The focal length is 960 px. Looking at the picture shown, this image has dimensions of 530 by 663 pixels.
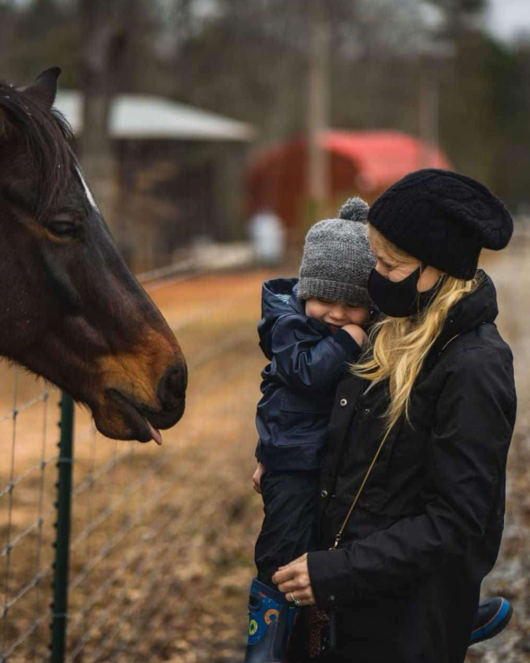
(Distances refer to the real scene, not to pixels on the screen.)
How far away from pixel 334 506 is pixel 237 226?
29783 mm

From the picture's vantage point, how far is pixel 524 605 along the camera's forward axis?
4.73m

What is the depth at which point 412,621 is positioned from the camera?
2084mm

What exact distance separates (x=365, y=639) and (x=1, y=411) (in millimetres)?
7426

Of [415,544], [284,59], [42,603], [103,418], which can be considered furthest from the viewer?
[284,59]

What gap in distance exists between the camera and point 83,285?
237 centimetres

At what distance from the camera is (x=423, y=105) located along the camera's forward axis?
126 ft

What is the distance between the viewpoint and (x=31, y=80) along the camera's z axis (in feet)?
89.8

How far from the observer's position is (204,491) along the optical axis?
6.71 m

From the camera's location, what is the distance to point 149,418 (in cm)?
235

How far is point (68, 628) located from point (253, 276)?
16.7 metres

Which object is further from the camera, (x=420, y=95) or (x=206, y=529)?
(x=420, y=95)

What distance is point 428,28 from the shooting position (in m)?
39.4

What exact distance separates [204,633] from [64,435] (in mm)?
1727

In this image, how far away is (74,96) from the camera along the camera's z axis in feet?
80.5

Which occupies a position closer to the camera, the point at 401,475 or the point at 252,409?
the point at 401,475

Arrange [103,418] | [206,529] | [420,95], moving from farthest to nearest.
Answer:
[420,95]
[206,529]
[103,418]

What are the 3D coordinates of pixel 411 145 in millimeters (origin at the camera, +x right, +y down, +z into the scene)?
(4940, -6267, 32432)

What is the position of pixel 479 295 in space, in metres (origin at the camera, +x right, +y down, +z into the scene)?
(0.46, -0.08, 2.07)

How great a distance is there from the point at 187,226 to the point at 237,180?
26.9 feet

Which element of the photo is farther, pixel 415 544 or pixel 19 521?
pixel 19 521

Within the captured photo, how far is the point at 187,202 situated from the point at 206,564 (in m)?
22.3

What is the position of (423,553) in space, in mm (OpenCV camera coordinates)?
(322, 451, 1950)
